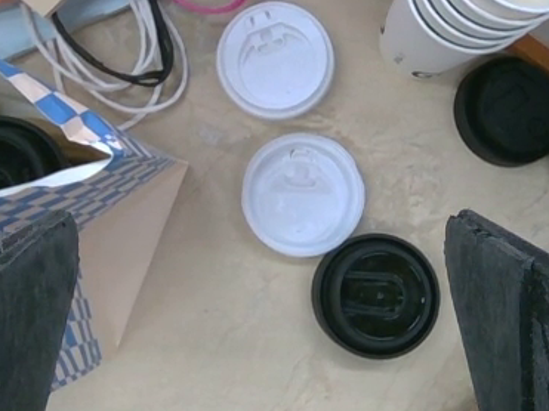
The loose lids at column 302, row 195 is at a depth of 48.9 centimeters.
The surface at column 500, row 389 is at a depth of 11.8 centimeters.
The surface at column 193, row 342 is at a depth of 47.9 centimeters.
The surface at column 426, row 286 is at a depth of 45.9 centimeters.
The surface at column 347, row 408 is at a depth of 48.9 centimeters.
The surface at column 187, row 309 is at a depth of 48.0 centimeters.
